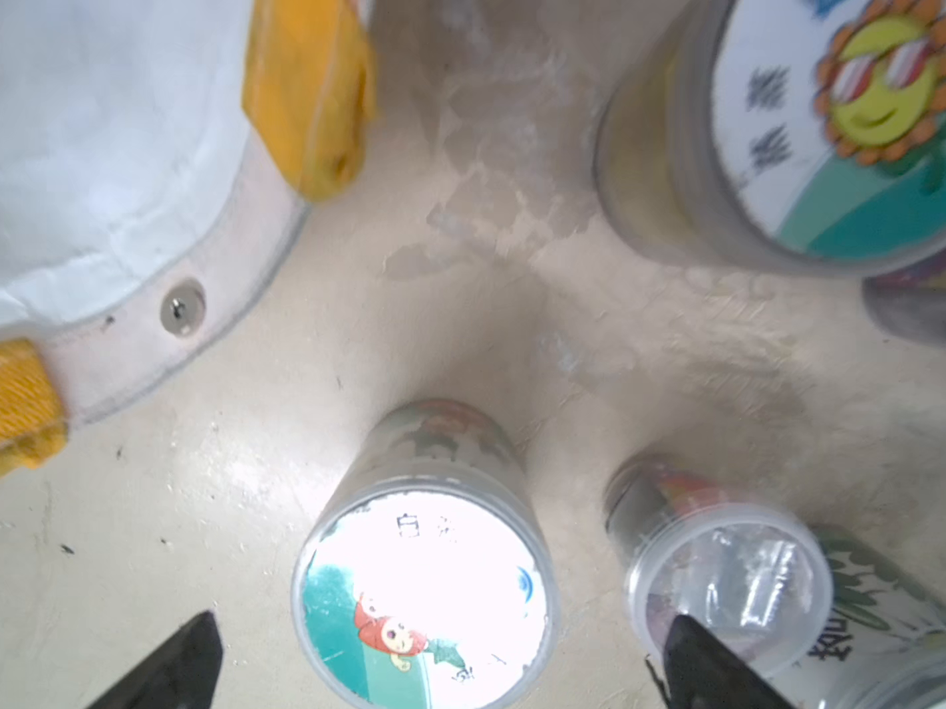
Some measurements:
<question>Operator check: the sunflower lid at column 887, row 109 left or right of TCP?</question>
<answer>Right</answer>
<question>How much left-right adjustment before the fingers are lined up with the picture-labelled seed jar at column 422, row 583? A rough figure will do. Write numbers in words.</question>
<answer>Eight millimetres to the left</answer>
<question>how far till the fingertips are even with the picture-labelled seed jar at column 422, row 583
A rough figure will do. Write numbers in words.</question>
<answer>Thirty-seven millimetres</answer>
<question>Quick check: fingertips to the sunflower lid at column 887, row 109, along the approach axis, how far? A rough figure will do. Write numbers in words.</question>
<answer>Fifty-five millimetres</answer>
